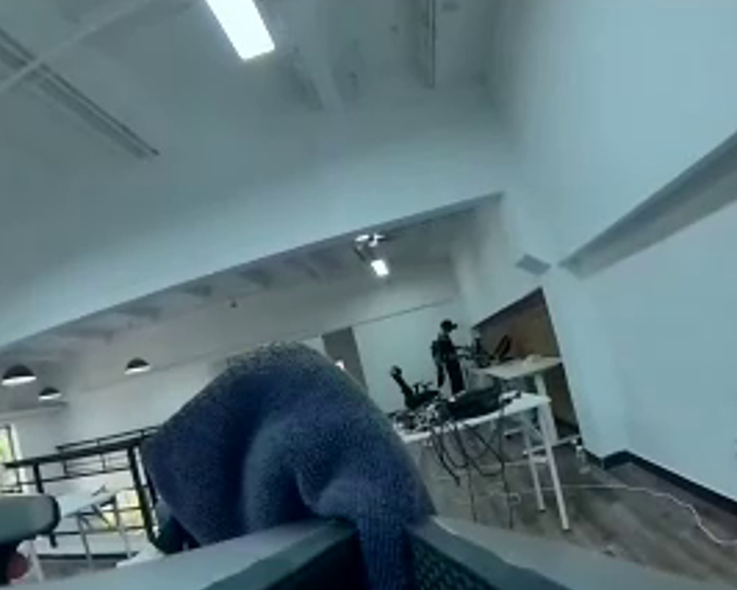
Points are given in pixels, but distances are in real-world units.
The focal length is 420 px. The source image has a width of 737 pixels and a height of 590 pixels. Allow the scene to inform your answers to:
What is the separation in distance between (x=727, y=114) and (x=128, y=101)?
351.5cm

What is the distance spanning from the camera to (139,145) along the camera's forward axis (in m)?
3.234

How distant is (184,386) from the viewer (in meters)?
4.997

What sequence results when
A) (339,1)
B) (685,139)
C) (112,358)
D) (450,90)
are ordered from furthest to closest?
(112,358)
(450,90)
(339,1)
(685,139)

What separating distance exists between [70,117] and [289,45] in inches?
71.77

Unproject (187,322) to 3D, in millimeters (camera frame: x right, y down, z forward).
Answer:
(-2294, 340, 5029)

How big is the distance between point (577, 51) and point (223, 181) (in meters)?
2.771

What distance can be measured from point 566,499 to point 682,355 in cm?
118.8

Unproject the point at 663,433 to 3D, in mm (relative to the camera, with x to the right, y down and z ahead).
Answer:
(1689, 787, 2000)

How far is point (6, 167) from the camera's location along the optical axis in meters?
3.021

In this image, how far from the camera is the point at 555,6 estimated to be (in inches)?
66.91

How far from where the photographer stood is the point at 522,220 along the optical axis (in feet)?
9.441

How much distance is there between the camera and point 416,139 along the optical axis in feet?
10.384

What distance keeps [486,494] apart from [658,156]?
2521mm

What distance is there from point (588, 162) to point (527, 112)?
77.3cm

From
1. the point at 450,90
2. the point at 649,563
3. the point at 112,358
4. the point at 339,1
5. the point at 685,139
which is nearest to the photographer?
the point at 685,139

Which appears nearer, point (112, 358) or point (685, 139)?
point (685, 139)

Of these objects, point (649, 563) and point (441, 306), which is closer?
point (649, 563)

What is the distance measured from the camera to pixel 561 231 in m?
2.519

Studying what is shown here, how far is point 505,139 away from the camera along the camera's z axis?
3.053m

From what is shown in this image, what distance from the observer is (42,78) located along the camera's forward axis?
2.174 meters

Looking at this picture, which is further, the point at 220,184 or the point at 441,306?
the point at 441,306

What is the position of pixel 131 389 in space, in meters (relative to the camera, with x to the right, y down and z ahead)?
(-3.146, 1.227, 5.039)
